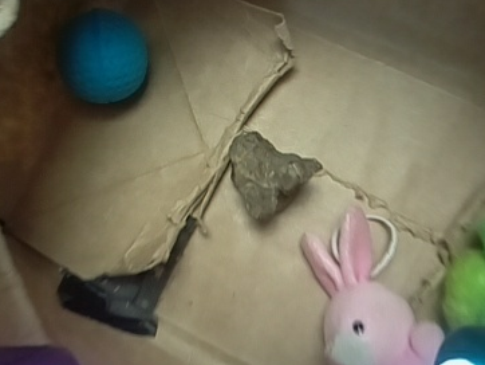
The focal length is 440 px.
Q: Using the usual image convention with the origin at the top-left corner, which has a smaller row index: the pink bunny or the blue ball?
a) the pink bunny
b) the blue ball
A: b
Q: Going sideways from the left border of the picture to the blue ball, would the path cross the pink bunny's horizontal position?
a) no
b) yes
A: a
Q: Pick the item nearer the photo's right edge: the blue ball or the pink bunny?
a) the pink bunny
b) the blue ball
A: a
